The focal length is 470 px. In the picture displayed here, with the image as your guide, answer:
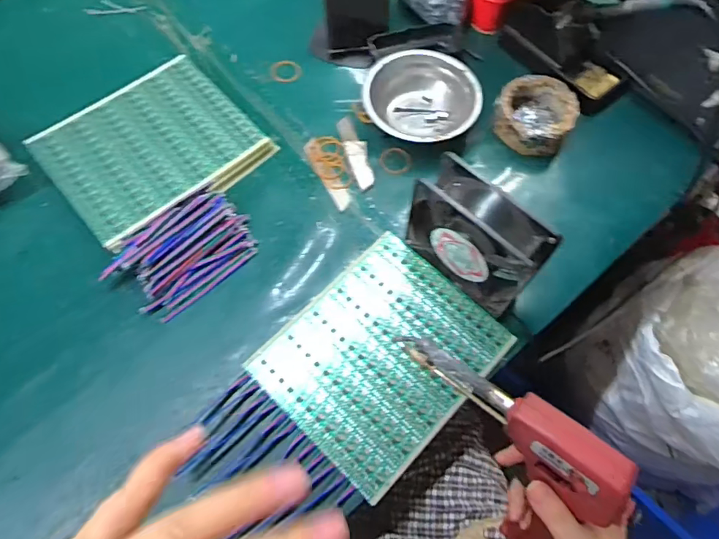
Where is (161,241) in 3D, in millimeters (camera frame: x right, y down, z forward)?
(-187, -27, 456)

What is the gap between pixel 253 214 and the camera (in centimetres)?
49.7

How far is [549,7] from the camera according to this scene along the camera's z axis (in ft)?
1.82

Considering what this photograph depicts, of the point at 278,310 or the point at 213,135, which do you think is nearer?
the point at 278,310

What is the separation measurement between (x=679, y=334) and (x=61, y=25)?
39.24 inches

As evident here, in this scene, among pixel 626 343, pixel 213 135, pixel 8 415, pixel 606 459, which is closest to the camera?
pixel 606 459

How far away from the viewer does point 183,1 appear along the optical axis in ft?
2.05

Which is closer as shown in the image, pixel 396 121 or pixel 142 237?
pixel 142 237

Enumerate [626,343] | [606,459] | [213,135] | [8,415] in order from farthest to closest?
[626,343] → [213,135] → [8,415] → [606,459]

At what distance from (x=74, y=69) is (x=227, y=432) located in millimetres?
498

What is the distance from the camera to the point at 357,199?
50.7 cm

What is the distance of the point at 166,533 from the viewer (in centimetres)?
16.5

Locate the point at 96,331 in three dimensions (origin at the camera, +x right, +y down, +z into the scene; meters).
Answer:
(-0.244, 0.057, 0.447)

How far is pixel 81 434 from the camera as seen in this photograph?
0.41 m

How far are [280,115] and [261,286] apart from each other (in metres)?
0.21

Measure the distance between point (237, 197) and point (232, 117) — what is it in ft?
0.31

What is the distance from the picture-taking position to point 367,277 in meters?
0.47

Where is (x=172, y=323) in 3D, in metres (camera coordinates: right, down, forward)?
(-0.174, 0.050, 0.446)

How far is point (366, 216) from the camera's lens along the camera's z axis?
49.8 cm

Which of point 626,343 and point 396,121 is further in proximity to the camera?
point 626,343

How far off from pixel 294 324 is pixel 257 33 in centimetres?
40.8

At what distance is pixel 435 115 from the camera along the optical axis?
1.784ft

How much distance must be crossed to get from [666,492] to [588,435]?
945 millimetres
